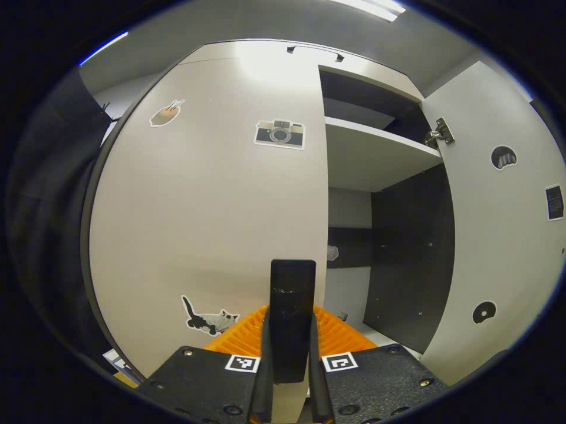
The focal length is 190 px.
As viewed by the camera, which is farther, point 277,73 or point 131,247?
point 277,73

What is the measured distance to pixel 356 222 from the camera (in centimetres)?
50.1

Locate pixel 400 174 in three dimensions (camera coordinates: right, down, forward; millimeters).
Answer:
(248, -93, 340)

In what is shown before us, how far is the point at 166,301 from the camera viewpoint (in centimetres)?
12.8

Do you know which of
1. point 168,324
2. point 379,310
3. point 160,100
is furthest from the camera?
point 379,310

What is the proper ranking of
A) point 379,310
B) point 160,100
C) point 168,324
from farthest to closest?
point 379,310
point 160,100
point 168,324

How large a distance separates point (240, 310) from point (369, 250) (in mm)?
458

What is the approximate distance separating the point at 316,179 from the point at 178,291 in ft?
0.556

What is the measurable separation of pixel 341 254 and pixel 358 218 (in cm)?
12.5

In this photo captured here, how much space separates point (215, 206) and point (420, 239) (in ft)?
1.270

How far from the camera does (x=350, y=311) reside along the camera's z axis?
47.4 centimetres

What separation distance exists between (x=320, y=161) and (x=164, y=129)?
0.574 feet

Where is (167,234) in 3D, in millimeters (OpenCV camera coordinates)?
(-100, 21, 141)

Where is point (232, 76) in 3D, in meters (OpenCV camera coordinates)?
(-0.074, -0.217, 0.193)

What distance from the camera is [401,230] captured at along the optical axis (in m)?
0.379

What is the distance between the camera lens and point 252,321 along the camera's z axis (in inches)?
4.22

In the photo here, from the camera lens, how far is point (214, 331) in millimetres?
130

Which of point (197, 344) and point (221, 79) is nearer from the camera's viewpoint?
point (197, 344)

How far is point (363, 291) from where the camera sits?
0.482 metres

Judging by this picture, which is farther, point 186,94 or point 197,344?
point 186,94

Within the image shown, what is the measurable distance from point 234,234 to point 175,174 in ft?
0.280

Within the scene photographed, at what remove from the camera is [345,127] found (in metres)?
0.209

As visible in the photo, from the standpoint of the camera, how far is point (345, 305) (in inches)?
18.69
